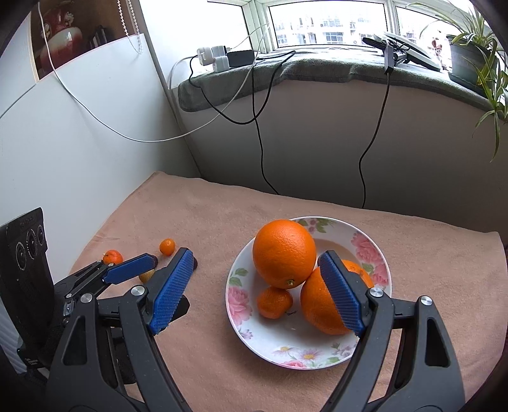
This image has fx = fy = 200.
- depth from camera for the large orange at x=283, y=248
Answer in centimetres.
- 16.8 cm.
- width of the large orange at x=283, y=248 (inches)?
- 2.4 in.
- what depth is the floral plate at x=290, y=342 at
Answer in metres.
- 0.154 m.
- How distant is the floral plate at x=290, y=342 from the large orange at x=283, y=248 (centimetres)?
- 10.1 cm.
